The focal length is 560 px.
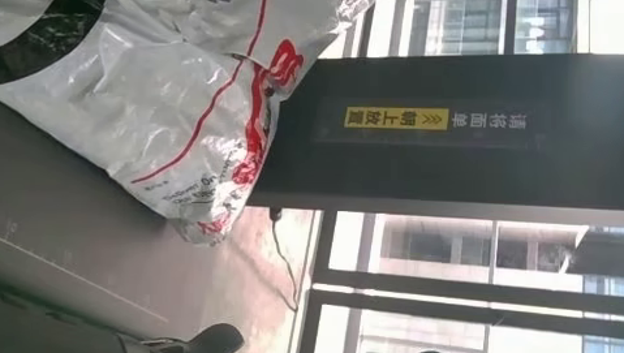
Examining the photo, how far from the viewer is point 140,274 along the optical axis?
16.87 inches

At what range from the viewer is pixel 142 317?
0.432 meters

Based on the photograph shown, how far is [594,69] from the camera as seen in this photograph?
49.7cm

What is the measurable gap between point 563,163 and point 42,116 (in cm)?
38.9

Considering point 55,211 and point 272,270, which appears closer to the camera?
point 55,211

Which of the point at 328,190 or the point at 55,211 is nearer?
the point at 55,211

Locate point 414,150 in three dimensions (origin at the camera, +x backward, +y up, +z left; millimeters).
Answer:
(-506, 22, -91)

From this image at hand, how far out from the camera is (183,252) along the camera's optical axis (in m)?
0.489

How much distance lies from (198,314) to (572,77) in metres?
0.396

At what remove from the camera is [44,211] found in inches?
13.34

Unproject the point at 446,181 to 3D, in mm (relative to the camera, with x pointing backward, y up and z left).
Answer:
(-486, -5, -115)

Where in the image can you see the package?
(172,52)

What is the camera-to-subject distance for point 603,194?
17.60 inches

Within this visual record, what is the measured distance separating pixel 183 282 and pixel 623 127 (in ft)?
1.290

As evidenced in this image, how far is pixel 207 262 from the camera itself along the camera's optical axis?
1.734 feet

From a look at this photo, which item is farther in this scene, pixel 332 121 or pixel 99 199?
pixel 332 121

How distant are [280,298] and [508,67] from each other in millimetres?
463

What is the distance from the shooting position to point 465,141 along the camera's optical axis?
1.632 feet
